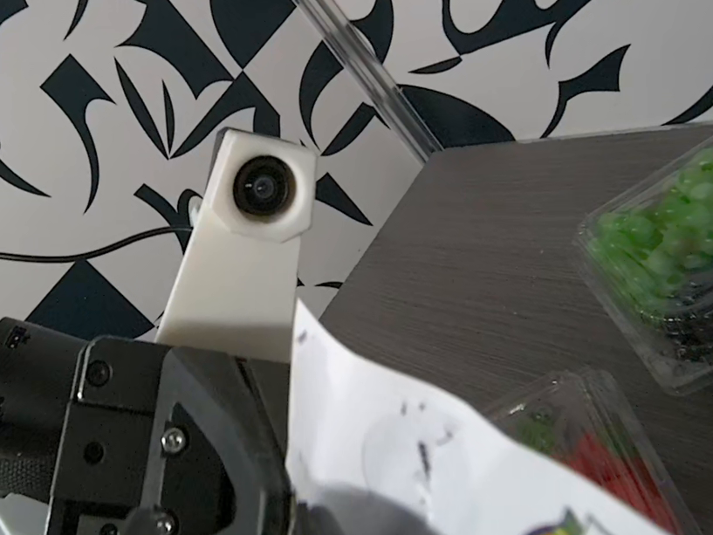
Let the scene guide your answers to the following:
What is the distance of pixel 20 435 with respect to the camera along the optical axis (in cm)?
22.3

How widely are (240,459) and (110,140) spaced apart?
65.8 centimetres

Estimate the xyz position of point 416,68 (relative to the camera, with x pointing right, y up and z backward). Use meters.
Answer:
(0.079, 0.267, -0.843)

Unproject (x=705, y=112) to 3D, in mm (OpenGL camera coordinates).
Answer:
(335, 148, -648)

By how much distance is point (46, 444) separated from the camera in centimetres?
22.6

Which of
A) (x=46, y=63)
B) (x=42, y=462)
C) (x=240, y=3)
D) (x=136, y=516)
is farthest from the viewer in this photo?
(x=240, y=3)

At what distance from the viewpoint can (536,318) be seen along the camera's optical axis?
59.3 centimetres

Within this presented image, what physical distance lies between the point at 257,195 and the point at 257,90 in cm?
65.6

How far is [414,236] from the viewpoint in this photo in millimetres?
810

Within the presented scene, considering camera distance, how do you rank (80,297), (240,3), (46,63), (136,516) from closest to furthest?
(136,516)
(46,63)
(80,297)
(240,3)

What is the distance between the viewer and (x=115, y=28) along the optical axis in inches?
26.63

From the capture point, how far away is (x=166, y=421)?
0.164 metres

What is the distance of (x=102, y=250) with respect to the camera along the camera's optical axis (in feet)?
2.294

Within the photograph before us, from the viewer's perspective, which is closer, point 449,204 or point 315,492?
point 315,492

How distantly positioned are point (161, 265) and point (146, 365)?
60.9 centimetres

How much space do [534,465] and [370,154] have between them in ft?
2.829

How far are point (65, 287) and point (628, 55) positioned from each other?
671 mm

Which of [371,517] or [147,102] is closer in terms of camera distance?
[371,517]

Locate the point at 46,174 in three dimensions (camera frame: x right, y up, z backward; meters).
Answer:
(-0.378, 0.105, -0.649)

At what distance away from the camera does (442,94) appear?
33.66 inches

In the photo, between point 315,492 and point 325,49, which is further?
point 325,49

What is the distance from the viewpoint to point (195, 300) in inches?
7.69

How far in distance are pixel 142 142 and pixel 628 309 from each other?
0.557m
